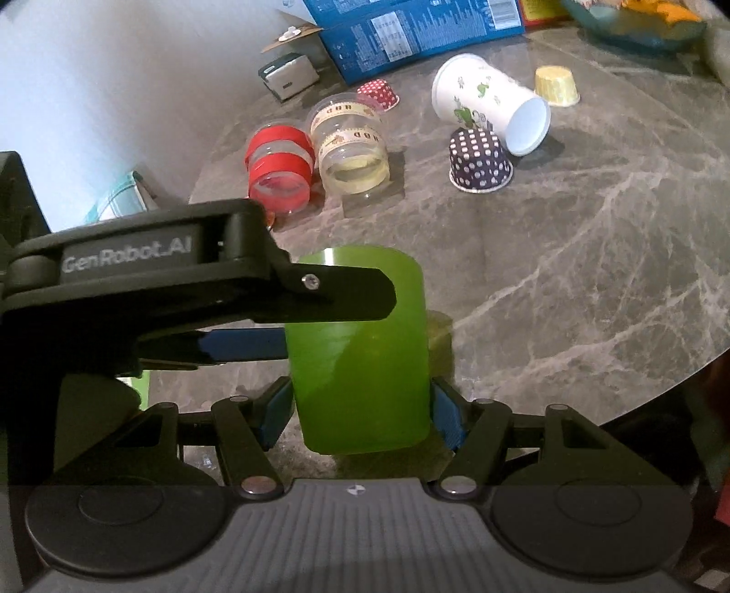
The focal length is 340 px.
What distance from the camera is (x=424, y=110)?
31.6 cm

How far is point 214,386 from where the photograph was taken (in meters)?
0.234

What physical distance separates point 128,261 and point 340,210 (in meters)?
0.236

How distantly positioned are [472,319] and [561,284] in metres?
0.056

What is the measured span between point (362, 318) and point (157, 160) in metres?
0.845

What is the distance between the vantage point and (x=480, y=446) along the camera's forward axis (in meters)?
0.071

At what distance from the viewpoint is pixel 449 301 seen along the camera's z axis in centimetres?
19.2

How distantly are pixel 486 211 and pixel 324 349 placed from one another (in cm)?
15.6

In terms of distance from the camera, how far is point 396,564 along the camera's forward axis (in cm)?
3.7

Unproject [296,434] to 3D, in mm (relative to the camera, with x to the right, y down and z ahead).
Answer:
(-38, 77, 188)

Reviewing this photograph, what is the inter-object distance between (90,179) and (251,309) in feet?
3.163

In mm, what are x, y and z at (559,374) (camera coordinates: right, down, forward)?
(97, 35, 144)

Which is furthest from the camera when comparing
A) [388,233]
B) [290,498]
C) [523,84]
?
[523,84]

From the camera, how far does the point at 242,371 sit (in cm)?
23.0

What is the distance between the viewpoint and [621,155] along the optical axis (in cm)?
18.6

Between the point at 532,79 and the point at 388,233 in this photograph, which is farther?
the point at 532,79

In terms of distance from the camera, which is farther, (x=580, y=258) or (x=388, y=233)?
(x=388, y=233)

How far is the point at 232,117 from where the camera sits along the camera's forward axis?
62.3 centimetres

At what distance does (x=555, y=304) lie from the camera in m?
0.162

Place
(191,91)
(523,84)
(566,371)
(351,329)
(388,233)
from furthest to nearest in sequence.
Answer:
(191,91)
(523,84)
(388,233)
(566,371)
(351,329)

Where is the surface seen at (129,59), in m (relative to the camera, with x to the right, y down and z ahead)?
(-0.500, -0.527, 0.464)

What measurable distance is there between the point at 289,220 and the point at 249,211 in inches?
9.85

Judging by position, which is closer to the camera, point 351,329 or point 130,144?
point 351,329
